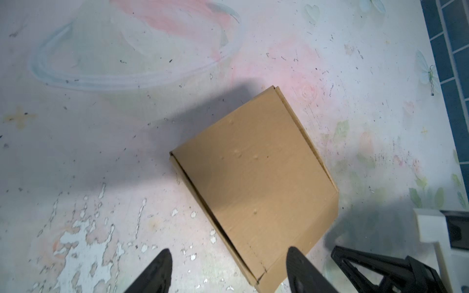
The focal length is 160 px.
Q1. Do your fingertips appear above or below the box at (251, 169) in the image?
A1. Below.

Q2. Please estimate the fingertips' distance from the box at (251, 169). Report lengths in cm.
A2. About 10.4 cm.

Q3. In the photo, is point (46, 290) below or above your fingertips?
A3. Below.

